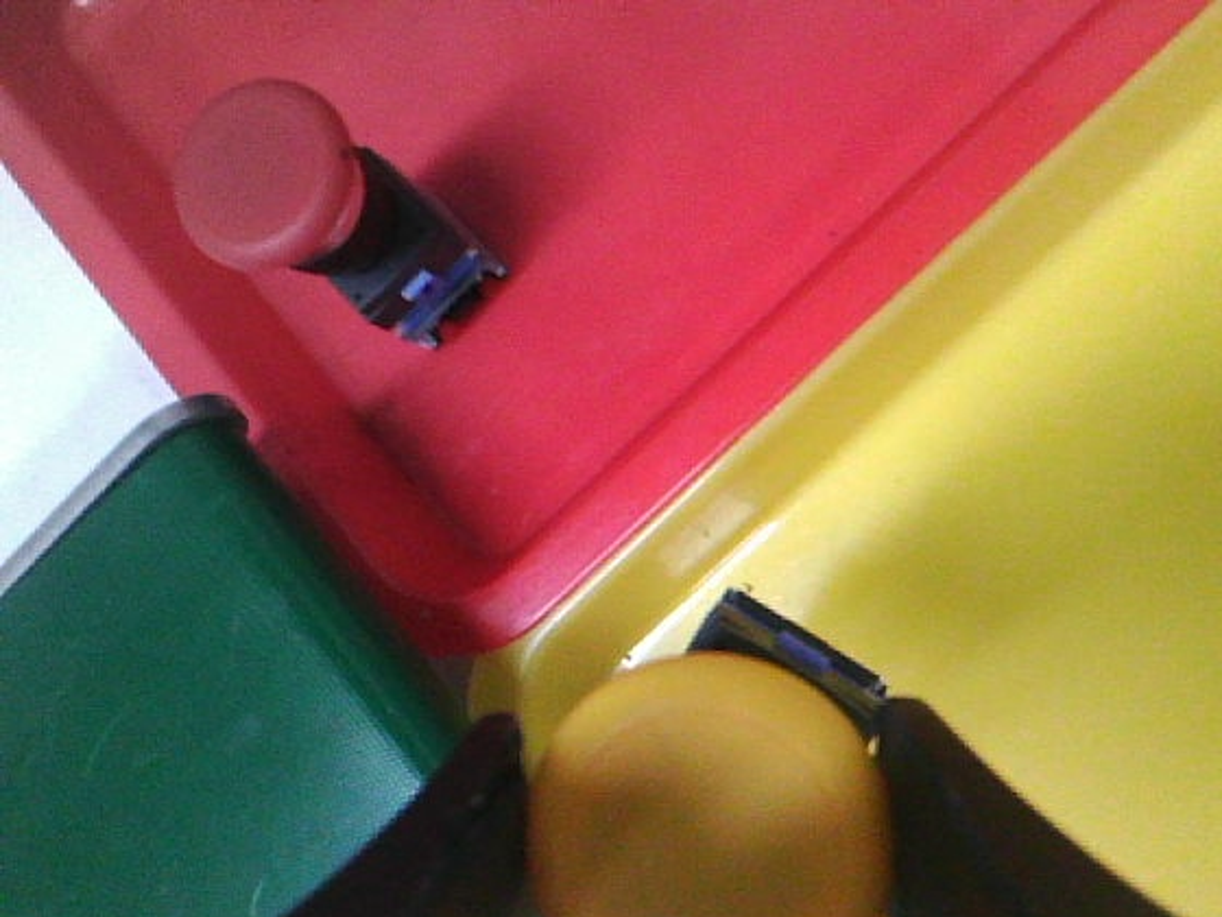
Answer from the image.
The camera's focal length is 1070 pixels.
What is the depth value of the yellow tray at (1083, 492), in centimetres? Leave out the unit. 24.4
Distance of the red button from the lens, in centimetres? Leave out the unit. 21.2
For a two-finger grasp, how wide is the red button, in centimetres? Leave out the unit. 3.8
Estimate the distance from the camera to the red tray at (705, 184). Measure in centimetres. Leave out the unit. 26.8
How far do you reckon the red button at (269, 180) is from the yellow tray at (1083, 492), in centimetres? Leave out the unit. 18.5
